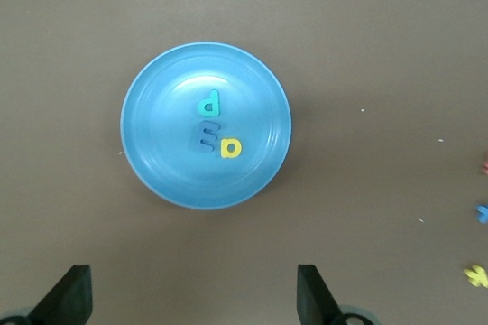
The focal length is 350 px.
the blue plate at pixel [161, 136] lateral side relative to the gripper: left
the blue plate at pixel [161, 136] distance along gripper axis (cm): 26.5
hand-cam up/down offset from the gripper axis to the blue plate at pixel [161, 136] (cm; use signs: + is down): -4.3
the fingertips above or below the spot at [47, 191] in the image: below
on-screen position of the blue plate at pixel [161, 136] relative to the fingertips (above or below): above
